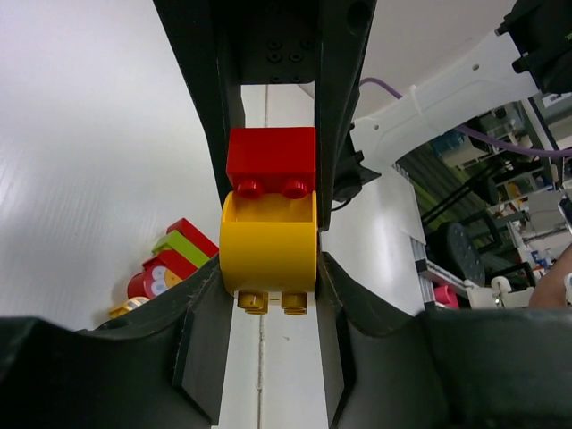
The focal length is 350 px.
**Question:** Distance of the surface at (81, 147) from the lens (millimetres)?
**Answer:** 353 mm

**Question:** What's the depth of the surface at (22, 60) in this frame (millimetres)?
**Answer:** 341 mm

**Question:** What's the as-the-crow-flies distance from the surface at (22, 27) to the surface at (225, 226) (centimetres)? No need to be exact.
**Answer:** 39 cm

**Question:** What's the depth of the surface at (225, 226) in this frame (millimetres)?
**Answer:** 118 mm

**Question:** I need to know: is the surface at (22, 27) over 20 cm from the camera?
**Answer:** yes

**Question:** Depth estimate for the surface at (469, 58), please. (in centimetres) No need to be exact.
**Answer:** 36 cm

